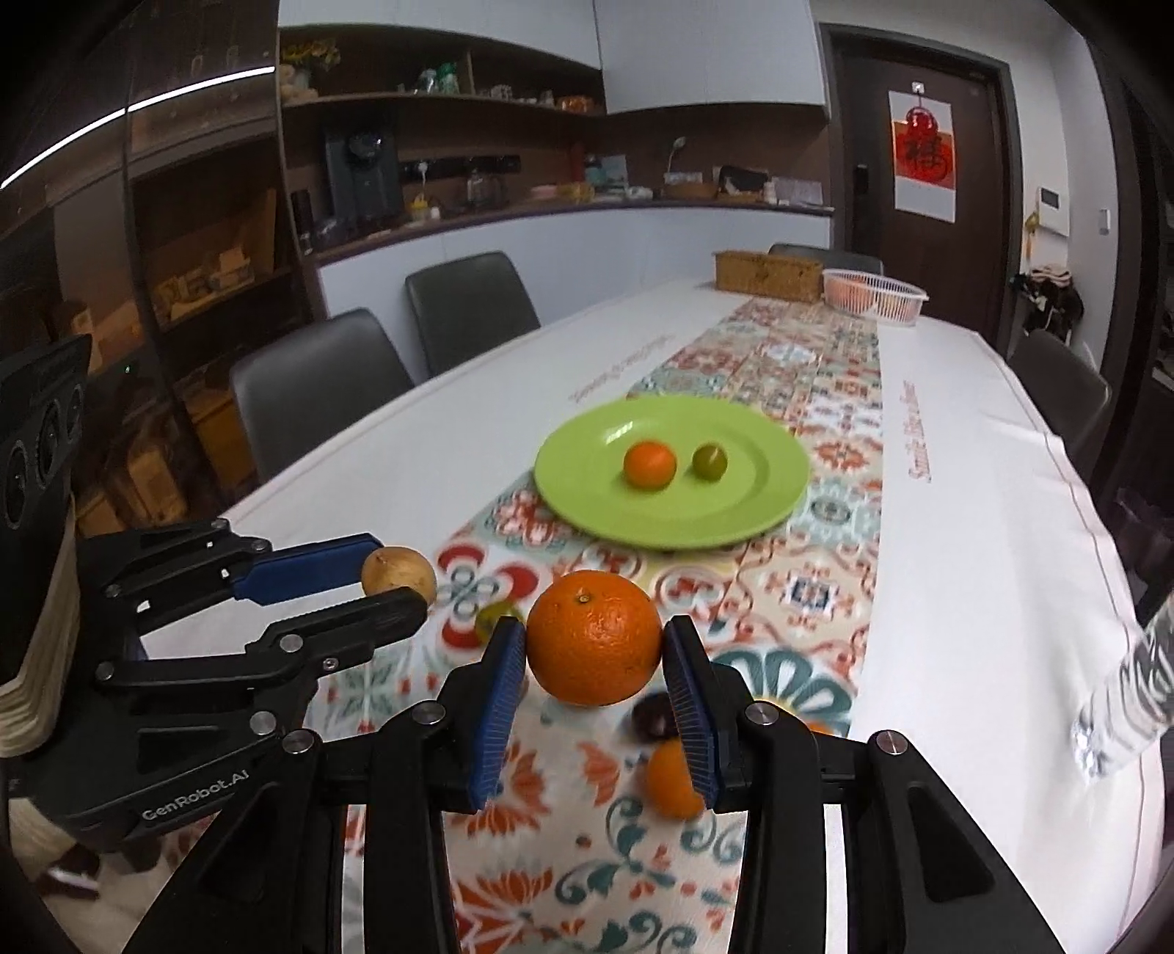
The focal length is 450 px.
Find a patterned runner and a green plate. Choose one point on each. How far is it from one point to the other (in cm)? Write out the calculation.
Patterned runner: at (564, 862), depth ≈ 14.7 cm
Green plate: at (580, 481), depth ≈ 35.5 cm
Difference across the image ≈ 16.9 cm
Depth difference = 35.5 - 14.7 = 20.8 cm
Total distance = √(difference across the image² + depth difference²) = √(16.9² + 20.8²) = 26.8 cm
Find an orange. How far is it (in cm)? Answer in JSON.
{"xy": [593, 630], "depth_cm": 11.4}
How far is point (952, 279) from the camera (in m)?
1.50
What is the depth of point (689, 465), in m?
0.36
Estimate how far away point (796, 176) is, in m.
1.53
